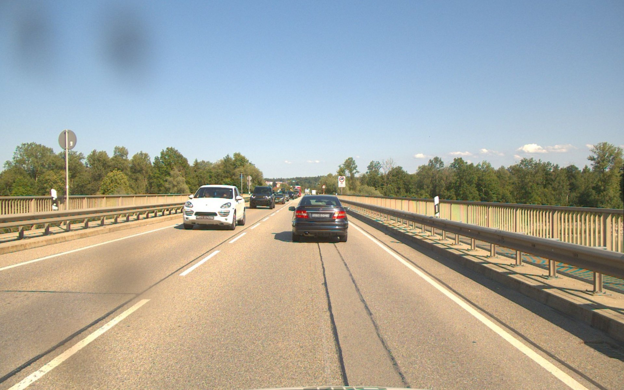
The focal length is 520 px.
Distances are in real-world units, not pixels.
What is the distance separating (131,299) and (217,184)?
588 inches

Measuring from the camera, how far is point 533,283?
783 centimetres

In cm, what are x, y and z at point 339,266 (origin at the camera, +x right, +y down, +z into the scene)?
(46, 142, 1055)

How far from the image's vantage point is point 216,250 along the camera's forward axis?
13060 millimetres

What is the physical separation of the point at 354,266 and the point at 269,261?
1.89 m

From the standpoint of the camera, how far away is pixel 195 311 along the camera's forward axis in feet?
21.2

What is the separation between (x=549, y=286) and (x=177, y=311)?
5172 mm

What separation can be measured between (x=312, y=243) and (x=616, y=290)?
8.92 metres

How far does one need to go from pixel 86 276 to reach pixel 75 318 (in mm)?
2997

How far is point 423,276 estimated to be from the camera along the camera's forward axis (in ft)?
30.7

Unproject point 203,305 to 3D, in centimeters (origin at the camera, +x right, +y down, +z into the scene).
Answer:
(-148, 142, 688)

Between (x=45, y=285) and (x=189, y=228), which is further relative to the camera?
(x=189, y=228)

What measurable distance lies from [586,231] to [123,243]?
440 inches

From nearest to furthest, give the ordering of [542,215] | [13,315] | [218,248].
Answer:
1. [13,315]
2. [542,215]
3. [218,248]

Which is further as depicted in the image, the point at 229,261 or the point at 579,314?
the point at 229,261

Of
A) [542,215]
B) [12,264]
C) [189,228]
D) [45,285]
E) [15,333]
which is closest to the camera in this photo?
[15,333]

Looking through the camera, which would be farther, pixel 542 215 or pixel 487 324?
pixel 542 215

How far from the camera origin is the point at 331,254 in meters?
12.5

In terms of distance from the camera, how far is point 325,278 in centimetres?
905

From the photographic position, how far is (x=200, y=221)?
2008 cm

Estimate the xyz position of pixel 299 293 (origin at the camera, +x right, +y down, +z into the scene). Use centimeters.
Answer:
(-26, 142, 769)

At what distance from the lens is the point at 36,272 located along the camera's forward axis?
9.29 m

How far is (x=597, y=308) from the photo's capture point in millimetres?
6200
